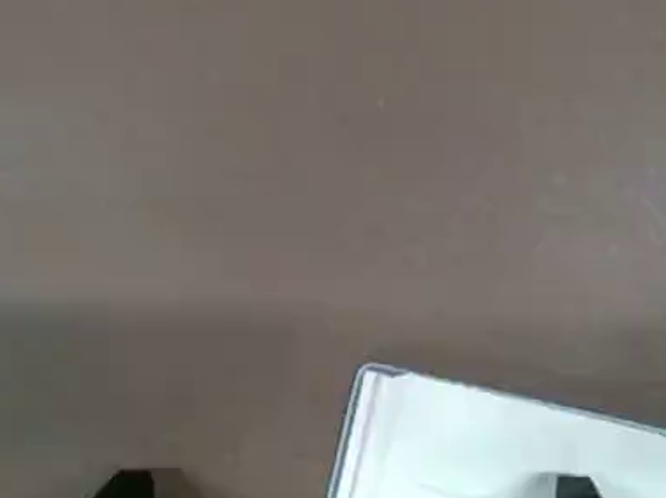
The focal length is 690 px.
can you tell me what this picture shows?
a blurry view of a plain brownish surface with the corner of a white, grey-edged flat object at the lower right and two dark gripper tips at the bottom edge.

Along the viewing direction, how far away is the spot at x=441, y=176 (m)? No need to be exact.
0.15 m

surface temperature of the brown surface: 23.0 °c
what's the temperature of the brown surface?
23.0 °c

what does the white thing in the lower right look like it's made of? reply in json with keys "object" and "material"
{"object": "white flat thing", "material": "maybe paper or plastic"}

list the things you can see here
brown surface, white flat object, two dark gripper tips

